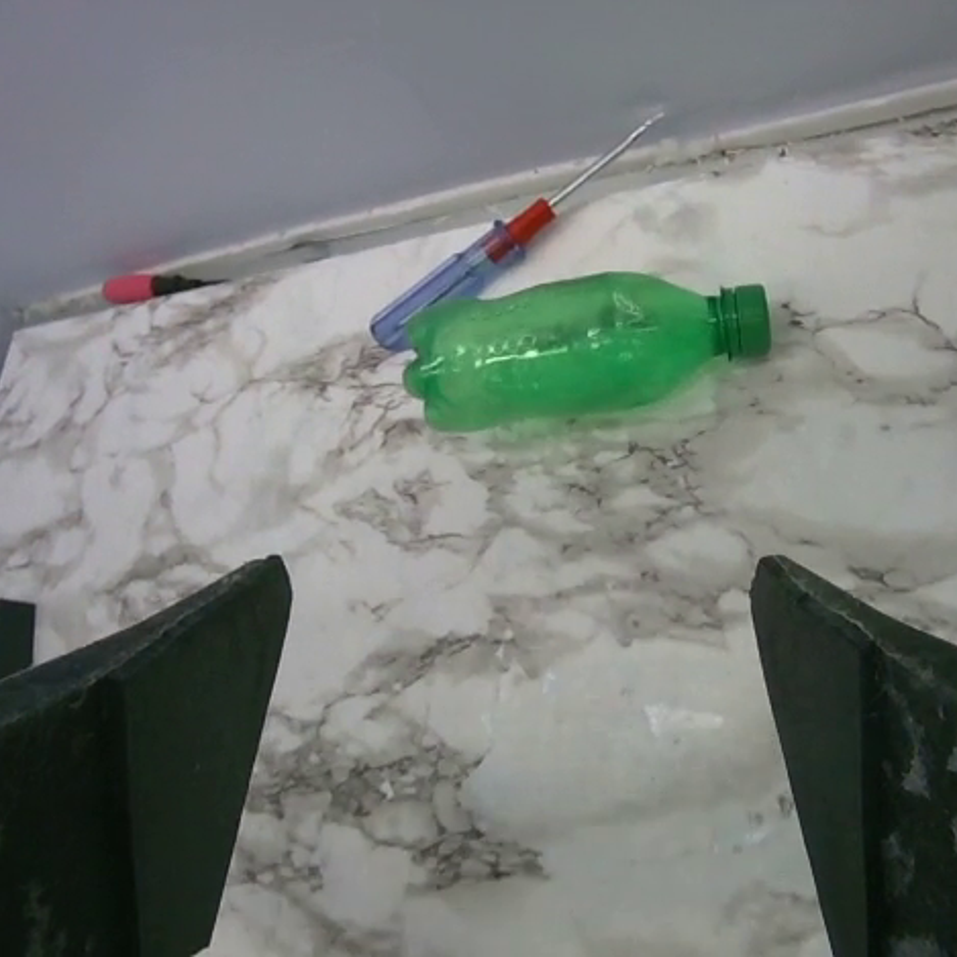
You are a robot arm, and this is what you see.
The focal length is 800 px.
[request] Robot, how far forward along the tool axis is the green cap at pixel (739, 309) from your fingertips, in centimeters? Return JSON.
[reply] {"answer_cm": 18.4}
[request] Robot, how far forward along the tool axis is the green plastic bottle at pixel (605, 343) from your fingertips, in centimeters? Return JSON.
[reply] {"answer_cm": 17.6}
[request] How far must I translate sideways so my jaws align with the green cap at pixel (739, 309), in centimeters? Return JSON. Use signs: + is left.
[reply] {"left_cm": -8.6}
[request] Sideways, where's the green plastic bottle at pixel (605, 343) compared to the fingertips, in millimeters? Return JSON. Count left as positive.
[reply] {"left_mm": -30}
